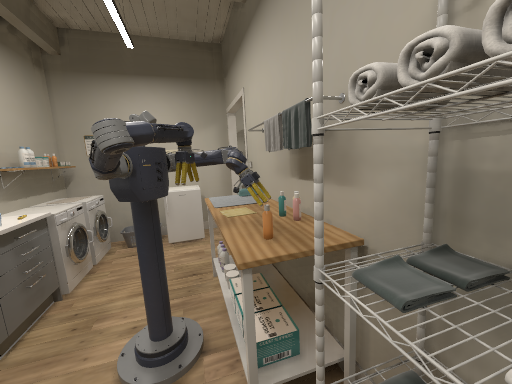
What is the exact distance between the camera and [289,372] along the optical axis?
109.0 cm

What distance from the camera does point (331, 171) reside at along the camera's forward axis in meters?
1.252

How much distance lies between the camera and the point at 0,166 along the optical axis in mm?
2264

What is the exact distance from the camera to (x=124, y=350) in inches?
58.27

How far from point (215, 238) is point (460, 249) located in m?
3.287

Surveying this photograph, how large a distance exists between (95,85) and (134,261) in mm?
2722

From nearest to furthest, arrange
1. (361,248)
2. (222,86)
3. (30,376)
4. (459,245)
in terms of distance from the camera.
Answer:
(459,245) < (361,248) < (30,376) < (222,86)

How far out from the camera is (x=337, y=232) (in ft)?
3.678

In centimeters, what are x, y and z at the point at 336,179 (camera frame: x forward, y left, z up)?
(121.7, -44.4, 6.9)

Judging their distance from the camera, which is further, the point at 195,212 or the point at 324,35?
the point at 195,212

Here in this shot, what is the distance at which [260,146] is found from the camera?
2379 millimetres

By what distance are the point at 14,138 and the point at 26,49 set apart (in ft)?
4.266

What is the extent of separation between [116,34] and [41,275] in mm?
3464

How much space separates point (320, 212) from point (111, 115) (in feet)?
13.128

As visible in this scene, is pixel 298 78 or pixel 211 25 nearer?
pixel 298 78

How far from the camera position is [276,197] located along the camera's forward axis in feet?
6.825

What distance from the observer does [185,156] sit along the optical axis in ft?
3.319

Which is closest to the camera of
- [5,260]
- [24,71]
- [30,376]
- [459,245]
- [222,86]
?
[459,245]

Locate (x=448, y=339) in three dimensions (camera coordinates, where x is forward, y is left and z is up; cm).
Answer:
(74.0, -64.6, -49.5)

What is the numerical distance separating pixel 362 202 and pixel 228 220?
806mm

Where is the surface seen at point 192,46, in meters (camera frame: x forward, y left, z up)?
(3.700, 1.066, 2.442)

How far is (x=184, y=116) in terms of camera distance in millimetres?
3803

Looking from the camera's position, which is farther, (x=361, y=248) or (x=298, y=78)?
(x=298, y=78)
